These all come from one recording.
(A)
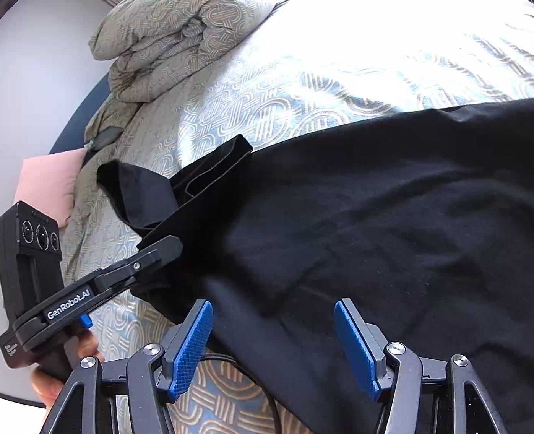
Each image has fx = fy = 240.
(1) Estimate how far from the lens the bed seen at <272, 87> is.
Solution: 28.9 cm
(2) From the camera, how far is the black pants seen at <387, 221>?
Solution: 13.1 cm
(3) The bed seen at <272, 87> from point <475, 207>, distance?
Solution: 27.8 cm
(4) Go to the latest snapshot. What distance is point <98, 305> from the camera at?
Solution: 10.4 cm
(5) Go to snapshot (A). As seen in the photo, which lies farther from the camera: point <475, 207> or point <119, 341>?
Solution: Point <119, 341>
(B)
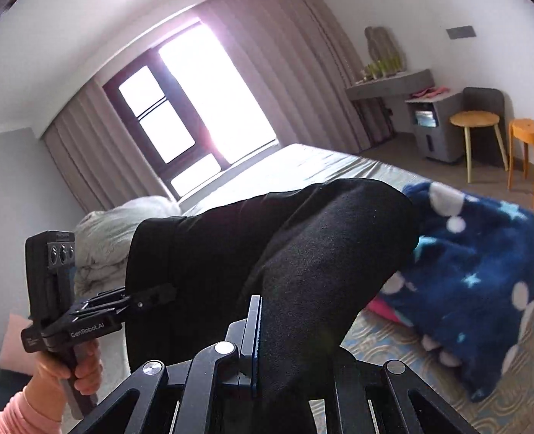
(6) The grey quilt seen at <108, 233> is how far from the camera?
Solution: 89.3 cm
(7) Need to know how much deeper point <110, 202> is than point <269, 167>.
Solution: 74.9 cm
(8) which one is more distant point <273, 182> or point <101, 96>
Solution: Point <101, 96>
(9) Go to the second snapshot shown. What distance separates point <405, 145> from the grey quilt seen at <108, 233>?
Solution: 250.8 cm
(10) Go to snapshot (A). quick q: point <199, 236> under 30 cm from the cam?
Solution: Yes
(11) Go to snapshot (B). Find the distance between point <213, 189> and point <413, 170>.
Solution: 187.4 cm
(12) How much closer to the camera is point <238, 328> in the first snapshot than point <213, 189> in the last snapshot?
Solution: 222.6 cm
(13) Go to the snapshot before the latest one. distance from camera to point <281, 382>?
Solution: 11.6 cm
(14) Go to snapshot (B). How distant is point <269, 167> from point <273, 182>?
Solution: 32.2 cm
